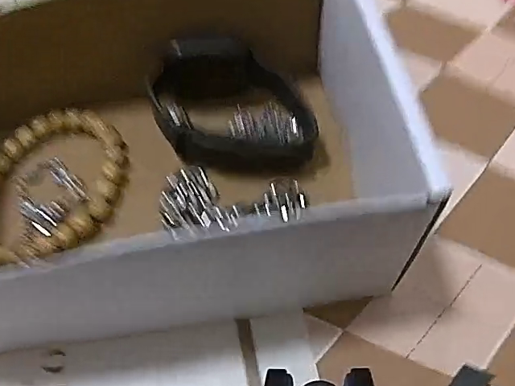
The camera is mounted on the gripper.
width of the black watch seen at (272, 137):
64 mm
